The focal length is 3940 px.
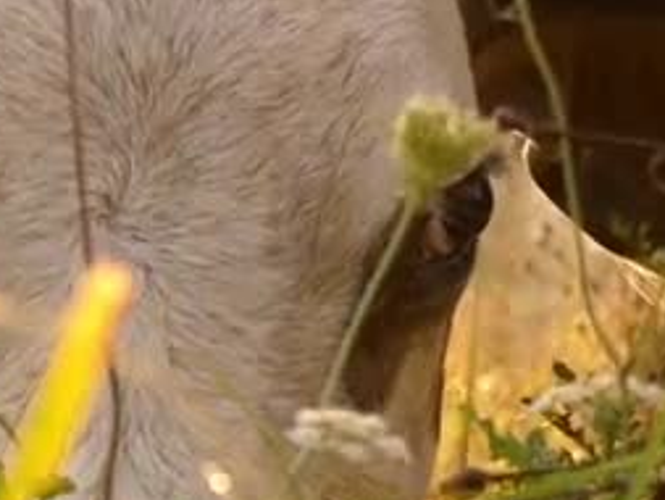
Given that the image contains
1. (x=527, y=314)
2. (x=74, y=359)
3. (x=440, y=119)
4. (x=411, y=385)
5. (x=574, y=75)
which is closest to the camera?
(x=74, y=359)

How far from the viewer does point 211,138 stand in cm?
415

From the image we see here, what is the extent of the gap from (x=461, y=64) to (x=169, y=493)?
890 millimetres

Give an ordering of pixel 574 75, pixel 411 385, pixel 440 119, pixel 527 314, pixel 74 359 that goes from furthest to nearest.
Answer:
pixel 527 314 > pixel 574 75 > pixel 411 385 > pixel 440 119 > pixel 74 359

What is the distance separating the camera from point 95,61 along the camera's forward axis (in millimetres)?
4152

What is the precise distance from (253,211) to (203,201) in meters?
0.06

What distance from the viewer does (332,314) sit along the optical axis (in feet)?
13.8

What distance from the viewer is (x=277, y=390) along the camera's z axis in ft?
13.5

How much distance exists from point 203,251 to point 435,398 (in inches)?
28.1

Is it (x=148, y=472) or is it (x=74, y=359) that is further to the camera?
(x=148, y=472)

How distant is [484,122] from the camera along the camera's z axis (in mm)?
2912

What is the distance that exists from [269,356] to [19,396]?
289 millimetres

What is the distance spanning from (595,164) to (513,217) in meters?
1.88

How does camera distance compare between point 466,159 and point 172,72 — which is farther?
point 172,72

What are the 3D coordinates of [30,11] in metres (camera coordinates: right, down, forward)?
(-0.32, -0.25, 4.21)

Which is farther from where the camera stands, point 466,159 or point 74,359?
point 466,159

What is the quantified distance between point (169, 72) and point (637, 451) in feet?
3.07

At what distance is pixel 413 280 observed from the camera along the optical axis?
446 cm

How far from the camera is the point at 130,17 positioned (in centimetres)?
420

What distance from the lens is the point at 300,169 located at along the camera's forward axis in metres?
4.15

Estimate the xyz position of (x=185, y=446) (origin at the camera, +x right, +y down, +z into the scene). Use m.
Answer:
(-0.14, 0.19, 3.87)

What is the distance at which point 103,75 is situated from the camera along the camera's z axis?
4152mm

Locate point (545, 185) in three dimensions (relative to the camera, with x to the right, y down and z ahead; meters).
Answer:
(0.35, -0.11, 6.43)
